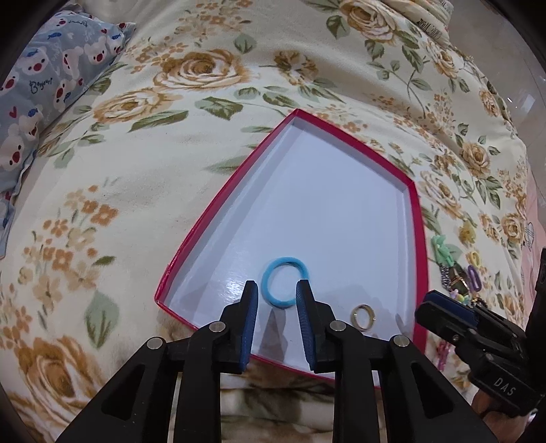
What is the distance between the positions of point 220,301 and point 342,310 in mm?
98

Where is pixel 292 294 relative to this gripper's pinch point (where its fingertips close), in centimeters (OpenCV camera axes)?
(1.2, 1.1, 2.4)

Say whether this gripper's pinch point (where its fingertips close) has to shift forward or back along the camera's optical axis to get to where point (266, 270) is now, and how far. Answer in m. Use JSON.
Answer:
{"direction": "forward", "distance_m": 0.025}

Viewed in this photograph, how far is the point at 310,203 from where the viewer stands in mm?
207

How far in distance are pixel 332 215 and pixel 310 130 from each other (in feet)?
0.460

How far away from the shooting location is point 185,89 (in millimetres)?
284

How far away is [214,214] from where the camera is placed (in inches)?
6.01

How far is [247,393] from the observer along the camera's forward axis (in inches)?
4.76

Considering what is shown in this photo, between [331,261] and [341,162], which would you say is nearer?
[331,261]

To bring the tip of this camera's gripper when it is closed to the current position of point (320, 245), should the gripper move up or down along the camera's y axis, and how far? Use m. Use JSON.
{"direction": "up", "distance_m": 0.024}

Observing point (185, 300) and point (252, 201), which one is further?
point (252, 201)

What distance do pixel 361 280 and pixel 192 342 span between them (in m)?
0.159

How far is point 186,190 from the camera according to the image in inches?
7.34

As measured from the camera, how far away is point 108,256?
143 mm

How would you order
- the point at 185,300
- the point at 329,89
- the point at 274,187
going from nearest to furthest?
the point at 185,300 < the point at 274,187 < the point at 329,89

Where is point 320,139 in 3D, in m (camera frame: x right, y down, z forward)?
(0.062, -0.132, 0.271)

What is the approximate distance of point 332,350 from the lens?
0.068 m

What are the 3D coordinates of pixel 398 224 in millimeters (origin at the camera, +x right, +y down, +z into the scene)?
(161, -12, 243)

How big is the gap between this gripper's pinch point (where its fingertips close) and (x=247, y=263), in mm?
36

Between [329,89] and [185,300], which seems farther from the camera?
[329,89]

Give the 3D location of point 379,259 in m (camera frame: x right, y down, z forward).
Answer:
(0.108, 0.027, 0.202)

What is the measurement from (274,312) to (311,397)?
7.9 centimetres

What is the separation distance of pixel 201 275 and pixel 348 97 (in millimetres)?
487

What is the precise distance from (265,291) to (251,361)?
0.052 m

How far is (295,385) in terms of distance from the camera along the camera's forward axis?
0.129 m

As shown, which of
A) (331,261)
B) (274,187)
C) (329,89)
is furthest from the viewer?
(329,89)

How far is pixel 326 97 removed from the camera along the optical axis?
0.373 m
